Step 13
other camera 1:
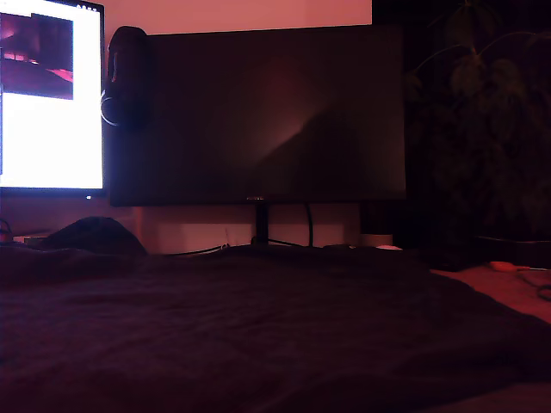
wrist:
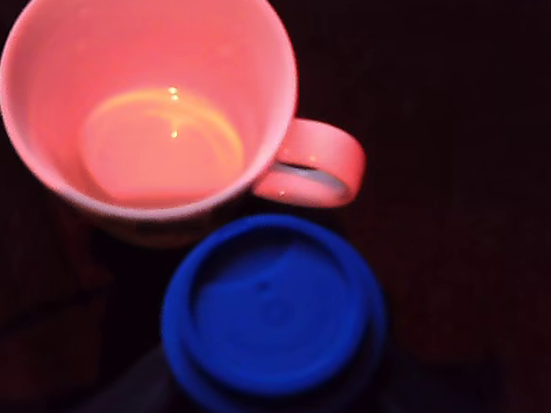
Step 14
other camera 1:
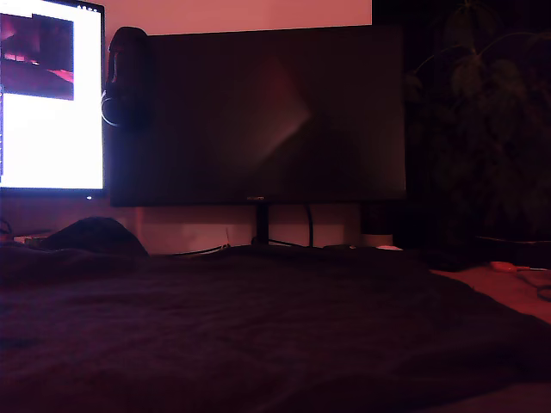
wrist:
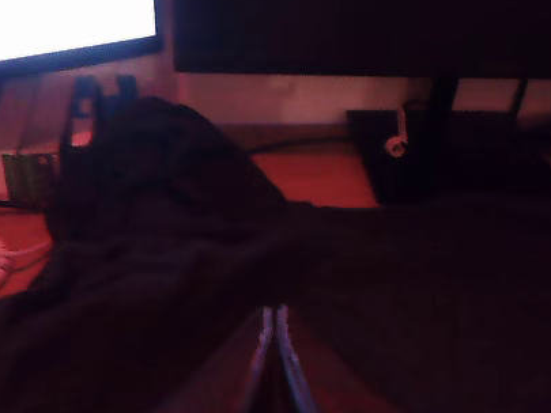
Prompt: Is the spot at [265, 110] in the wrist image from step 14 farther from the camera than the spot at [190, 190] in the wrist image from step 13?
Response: Yes

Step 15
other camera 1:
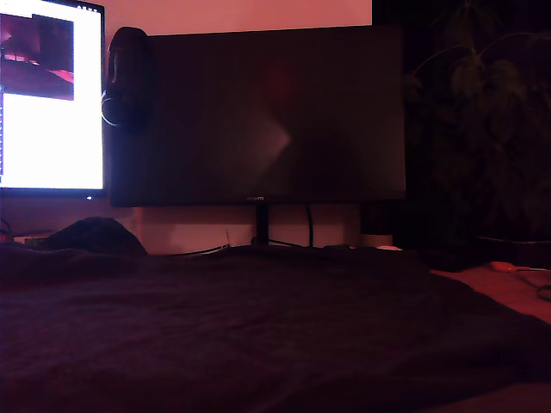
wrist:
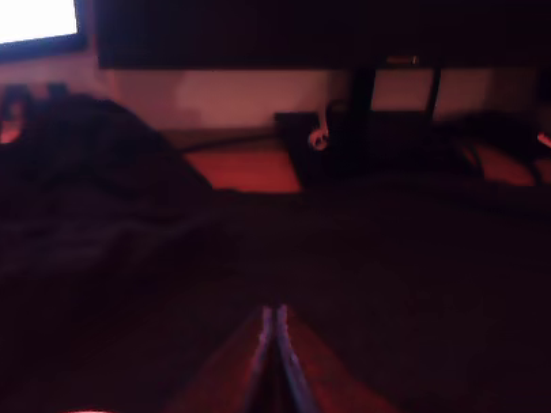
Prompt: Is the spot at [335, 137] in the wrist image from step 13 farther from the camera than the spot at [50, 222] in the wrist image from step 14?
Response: No

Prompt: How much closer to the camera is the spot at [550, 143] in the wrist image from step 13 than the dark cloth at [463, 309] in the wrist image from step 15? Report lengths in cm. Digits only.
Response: 15.4

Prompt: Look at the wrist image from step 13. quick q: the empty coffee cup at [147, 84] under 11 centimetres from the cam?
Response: No

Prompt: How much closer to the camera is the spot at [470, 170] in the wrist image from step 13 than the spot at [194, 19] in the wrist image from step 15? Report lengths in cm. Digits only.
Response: 24.9

